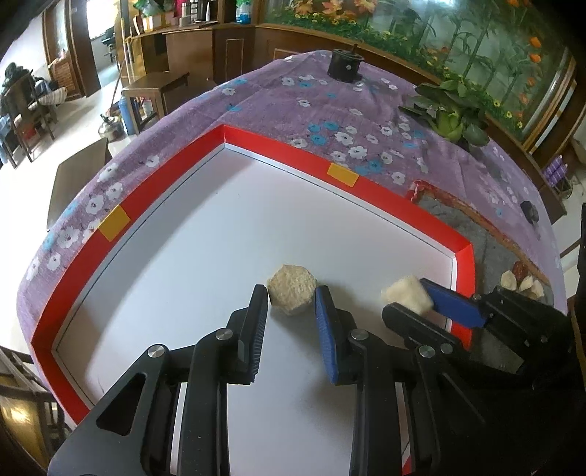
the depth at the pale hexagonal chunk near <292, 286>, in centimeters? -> 11.8 cm
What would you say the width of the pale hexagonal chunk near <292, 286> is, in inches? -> 1.0 in
